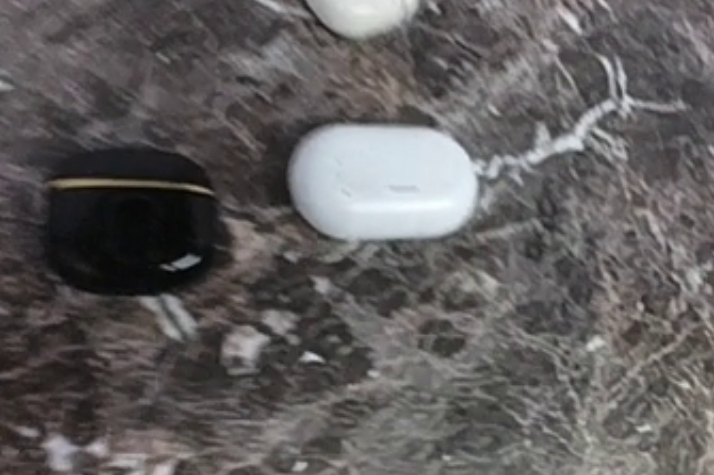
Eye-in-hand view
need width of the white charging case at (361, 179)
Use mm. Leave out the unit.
39
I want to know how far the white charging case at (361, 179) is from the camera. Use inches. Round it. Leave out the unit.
9
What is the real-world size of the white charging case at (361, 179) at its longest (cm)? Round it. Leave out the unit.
7
